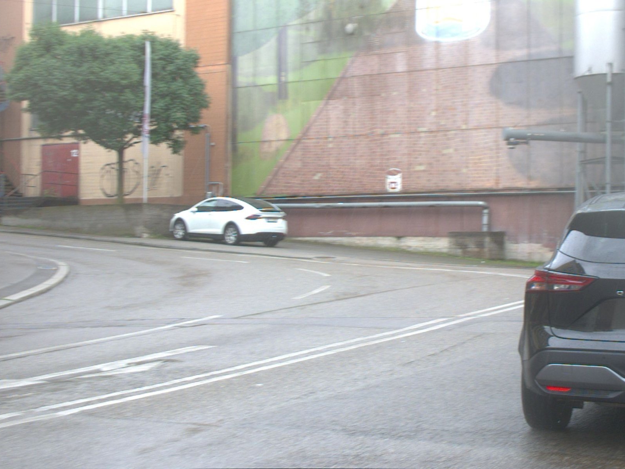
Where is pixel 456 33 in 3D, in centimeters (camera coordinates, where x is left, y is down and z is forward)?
(-536, -747, 5011)

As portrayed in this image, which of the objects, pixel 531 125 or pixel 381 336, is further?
pixel 531 125

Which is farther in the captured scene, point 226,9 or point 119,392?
point 226,9

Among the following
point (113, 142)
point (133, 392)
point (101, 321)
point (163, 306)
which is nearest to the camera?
point (133, 392)

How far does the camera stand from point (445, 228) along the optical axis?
50.0 metres

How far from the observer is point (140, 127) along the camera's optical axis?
51058 mm

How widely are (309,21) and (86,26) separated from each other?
12702 millimetres

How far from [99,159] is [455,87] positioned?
18.6 metres

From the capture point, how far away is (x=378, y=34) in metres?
52.0

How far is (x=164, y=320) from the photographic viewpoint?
17.5m

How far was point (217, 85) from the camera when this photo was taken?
171ft

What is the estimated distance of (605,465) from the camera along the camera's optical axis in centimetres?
776

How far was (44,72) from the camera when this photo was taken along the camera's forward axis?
50.5 m

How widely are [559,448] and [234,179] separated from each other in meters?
48.6

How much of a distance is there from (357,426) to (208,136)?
48.4m

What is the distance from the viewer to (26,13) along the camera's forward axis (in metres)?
64.0

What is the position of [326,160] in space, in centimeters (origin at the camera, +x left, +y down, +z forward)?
(-56, -294, 5353)

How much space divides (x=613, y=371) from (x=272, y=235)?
38.9 meters

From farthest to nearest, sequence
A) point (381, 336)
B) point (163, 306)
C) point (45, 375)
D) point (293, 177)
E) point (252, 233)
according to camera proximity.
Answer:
point (293, 177) > point (252, 233) > point (163, 306) > point (381, 336) > point (45, 375)

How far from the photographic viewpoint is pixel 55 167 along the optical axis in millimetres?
62651

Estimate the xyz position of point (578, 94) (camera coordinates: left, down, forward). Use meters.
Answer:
(-9.36, -4.88, 47.21)

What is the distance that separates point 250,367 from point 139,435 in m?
3.54

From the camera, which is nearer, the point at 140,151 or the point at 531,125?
the point at 531,125
